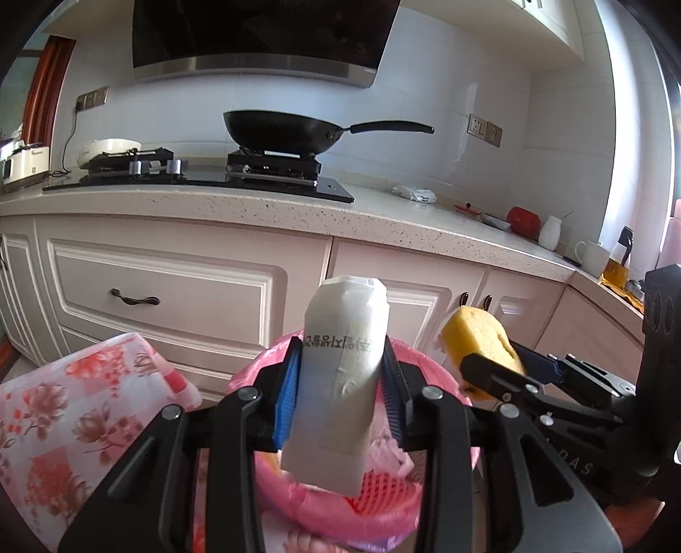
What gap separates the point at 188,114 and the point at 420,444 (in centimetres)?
109.0

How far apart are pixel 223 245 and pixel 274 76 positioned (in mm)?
732

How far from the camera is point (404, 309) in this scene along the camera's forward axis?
46.3 cm

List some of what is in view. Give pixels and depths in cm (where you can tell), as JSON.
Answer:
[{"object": "black wok", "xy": [289, 129], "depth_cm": 48.0}, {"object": "red pot", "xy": [523, 218], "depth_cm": 74.4}, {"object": "white paper packet", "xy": [340, 383], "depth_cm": 10.0}, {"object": "floral cloth", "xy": [64, 417]}, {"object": "counter", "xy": [255, 199], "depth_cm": 32.9}, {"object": "trash bin", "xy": [400, 510]}]

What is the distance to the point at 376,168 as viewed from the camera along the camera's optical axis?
0.883 m

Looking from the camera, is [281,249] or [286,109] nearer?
[281,249]

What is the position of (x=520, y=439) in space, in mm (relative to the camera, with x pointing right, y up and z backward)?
(54, -47, -53)

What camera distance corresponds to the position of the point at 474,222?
25.28 inches

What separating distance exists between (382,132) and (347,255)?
0.660 meters

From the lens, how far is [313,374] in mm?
103

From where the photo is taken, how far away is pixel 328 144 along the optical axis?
55.5 cm

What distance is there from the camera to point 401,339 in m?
0.495

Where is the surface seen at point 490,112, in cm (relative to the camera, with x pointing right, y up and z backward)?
(63.2, 69.9, -79.3)

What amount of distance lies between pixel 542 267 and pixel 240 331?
620 mm

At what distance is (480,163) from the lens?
893 millimetres

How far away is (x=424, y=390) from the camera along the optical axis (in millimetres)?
79

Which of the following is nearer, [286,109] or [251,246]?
[251,246]
